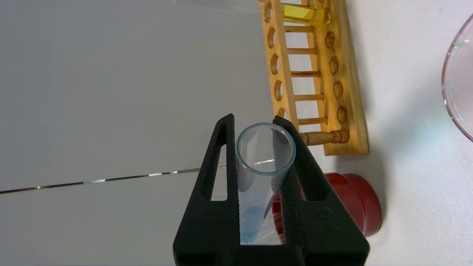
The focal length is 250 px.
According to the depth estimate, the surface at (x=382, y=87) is 24.2 cm from the camera.
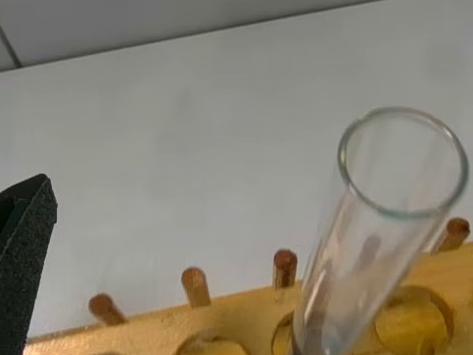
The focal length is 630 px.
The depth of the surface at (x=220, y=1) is 33.8 cm.
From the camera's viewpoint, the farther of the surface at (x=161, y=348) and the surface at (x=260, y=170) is the surface at (x=260, y=170).
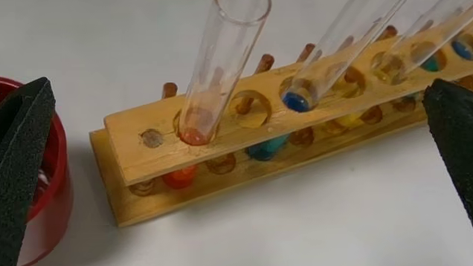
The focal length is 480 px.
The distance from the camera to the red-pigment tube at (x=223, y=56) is 16.9 cm.
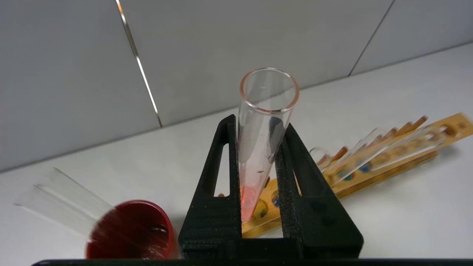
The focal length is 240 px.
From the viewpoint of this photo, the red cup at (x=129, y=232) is 27.7 cm away.
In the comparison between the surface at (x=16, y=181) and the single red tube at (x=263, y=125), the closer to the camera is the single red tube at (x=263, y=125).
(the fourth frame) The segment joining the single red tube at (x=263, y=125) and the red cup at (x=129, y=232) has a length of 25.6 cm.
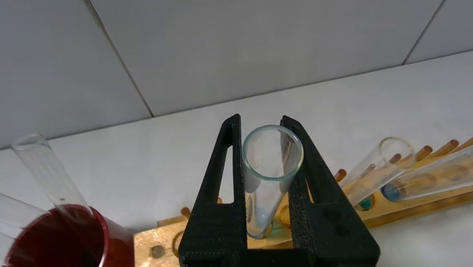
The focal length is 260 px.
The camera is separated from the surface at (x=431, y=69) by 39.6 cm.
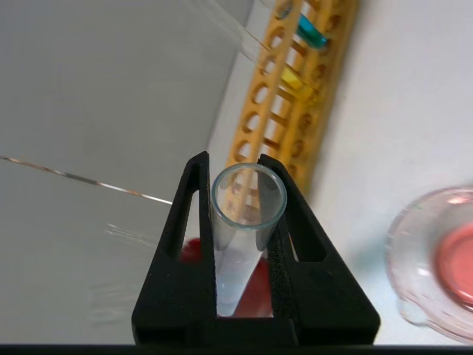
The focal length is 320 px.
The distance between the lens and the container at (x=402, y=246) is 23.8 cm.
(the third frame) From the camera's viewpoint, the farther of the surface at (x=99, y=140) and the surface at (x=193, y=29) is the surface at (x=193, y=29).
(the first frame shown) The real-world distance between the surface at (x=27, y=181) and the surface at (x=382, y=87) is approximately 48.2 cm.
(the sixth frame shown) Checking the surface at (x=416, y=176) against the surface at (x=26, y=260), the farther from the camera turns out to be the surface at (x=26, y=260).
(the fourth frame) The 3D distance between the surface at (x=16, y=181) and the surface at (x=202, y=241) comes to 43.5 cm.
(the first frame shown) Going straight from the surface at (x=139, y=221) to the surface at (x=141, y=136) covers 13.7 cm.
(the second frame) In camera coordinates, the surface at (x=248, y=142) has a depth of 31.7 cm.
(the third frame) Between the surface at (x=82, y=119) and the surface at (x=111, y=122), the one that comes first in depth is the surface at (x=111, y=122).
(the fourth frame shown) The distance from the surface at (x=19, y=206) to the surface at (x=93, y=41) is 26.8 cm.
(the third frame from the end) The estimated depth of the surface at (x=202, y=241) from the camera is 6.8 cm.
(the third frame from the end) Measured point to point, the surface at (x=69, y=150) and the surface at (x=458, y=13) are 76.4 cm apart.
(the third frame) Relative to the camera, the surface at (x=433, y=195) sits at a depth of 34.7 cm.
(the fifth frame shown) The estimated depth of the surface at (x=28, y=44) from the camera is 25.2 cm.
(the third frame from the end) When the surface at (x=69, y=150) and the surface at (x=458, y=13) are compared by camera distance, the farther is the surface at (x=458, y=13).
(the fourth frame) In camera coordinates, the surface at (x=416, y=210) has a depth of 35.2 cm.
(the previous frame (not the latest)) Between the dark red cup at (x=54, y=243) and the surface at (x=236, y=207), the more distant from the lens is the dark red cup at (x=54, y=243).
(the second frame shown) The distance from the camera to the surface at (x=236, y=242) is 28.8 cm.
